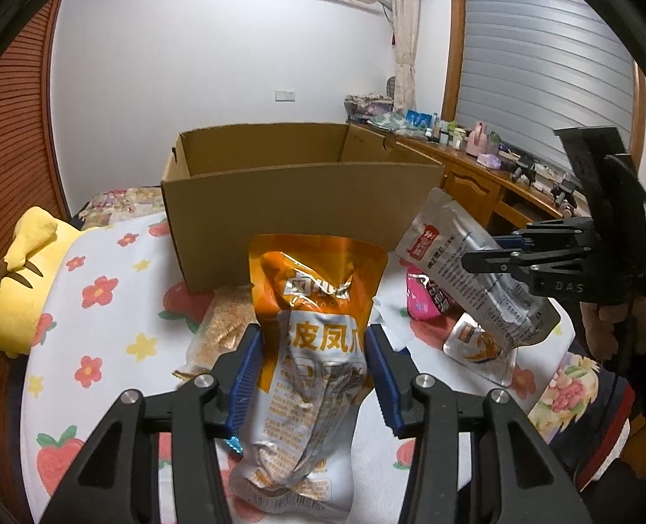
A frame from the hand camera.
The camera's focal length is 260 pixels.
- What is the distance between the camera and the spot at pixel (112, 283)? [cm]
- 23.1 centimeters
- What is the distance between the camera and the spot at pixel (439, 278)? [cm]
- 21.7 centimeters
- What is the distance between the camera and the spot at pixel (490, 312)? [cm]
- 18.9 centimeters
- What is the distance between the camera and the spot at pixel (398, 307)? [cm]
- 25.9 centimeters
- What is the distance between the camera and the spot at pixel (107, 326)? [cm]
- 18.7 centimeters
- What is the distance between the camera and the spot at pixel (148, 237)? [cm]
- 31.0 centimeters
